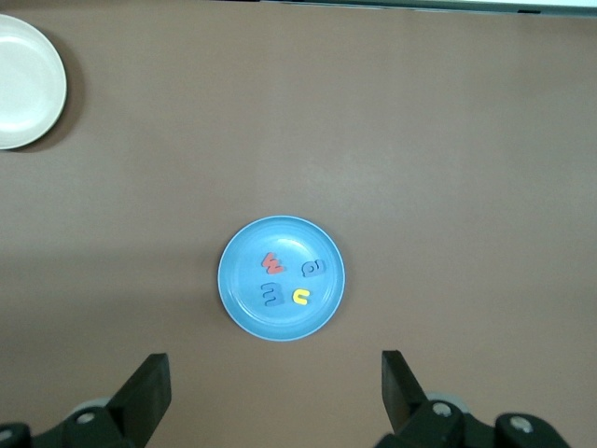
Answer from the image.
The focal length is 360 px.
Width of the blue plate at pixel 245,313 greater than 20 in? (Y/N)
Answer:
N.
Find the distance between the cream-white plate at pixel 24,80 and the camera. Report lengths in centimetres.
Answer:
Approximately 55.2 cm.
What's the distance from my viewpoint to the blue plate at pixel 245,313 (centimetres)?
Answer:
Approximately 57.2 cm.
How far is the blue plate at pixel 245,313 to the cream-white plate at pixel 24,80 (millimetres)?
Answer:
Approximately 497 mm.
